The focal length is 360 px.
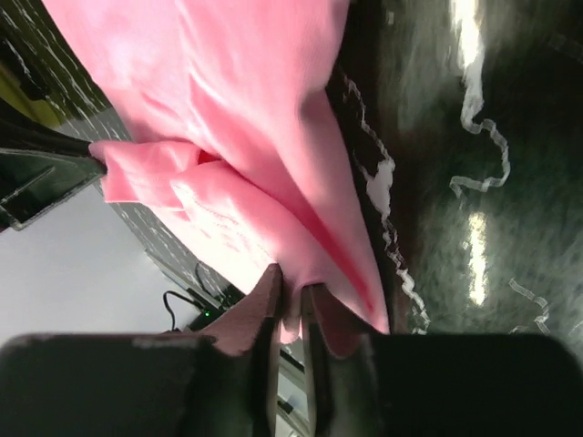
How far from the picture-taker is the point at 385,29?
9.4 cm

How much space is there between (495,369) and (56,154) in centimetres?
29.4

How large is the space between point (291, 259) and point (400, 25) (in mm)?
81

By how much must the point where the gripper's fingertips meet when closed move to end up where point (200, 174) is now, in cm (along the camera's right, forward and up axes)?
(-4.2, 1.7, 4.2)

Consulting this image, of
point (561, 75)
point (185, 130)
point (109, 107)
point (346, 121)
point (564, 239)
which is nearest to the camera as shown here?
point (561, 75)

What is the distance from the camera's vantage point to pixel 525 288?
12.1 centimetres

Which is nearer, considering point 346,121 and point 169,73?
point 346,121

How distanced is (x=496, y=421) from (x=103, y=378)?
0.034 meters

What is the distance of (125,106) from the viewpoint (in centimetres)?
23.2

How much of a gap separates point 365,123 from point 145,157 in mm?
156

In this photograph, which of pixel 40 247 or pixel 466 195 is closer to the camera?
pixel 466 195

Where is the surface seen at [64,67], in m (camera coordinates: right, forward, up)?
(-0.206, 0.314, 0.138)

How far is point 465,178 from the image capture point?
0.108 metres

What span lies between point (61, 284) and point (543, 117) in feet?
3.037

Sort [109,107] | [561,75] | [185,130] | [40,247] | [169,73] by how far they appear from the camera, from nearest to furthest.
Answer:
[561,75] < [169,73] < [185,130] < [109,107] < [40,247]

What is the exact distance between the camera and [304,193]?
0.134 meters

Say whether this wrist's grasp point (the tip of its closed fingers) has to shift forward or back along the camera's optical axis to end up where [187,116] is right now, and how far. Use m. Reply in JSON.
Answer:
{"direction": "forward", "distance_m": 0.019}

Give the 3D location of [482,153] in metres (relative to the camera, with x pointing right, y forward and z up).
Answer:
(0.052, 0.099, 0.019)

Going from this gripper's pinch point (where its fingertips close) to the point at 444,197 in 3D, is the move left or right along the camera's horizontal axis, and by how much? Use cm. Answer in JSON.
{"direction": "right", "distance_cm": 5.1}

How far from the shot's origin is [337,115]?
12.7 centimetres

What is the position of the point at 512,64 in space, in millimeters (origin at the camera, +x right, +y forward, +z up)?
(49, 79, 36)

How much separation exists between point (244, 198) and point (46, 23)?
0.811 feet

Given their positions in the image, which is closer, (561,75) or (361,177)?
(561,75)

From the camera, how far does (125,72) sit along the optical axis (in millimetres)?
189

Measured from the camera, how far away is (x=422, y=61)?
9.3 centimetres

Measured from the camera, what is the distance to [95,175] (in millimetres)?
258

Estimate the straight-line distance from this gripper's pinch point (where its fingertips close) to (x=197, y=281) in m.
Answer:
0.528
